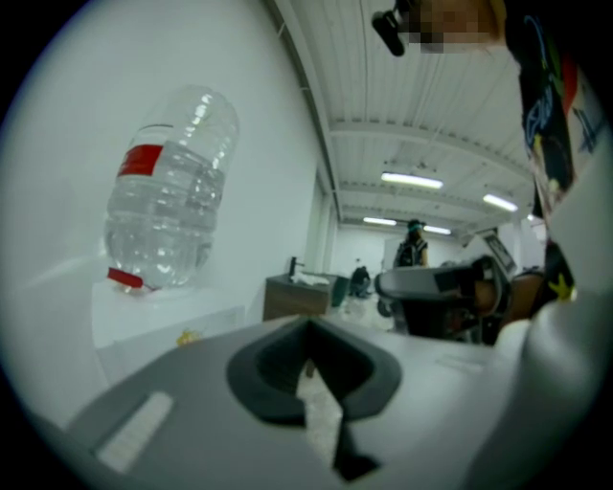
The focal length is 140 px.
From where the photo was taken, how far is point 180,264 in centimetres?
23.0

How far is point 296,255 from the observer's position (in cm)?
161.9

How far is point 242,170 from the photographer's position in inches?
27.76

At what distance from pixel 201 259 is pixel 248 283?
2.048ft

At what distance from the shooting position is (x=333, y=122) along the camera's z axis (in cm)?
173.2

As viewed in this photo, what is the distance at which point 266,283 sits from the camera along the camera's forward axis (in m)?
1.059

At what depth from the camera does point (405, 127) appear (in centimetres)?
146.6

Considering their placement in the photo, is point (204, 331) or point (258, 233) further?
point (258, 233)

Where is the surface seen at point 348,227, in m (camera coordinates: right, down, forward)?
(1.560, -0.674, 5.434)

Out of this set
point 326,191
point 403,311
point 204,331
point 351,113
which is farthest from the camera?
point 326,191

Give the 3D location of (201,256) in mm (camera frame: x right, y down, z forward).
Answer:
(-246, 28, 291)

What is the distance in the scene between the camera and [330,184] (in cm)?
332.2

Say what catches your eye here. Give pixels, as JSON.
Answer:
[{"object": "bottle", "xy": [169, 201]}]

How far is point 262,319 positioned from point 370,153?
294.6 centimetres

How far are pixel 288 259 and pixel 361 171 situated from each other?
2.667m

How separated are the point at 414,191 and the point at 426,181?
1.064 metres

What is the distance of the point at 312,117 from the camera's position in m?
1.642

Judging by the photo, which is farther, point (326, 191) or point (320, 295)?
point (326, 191)
